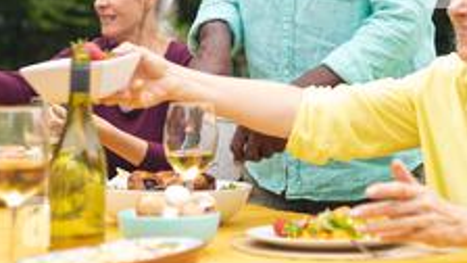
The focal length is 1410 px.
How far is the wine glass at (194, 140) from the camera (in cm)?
273.8
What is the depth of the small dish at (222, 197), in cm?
291.0
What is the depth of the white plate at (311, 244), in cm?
245.7
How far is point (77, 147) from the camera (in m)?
2.631
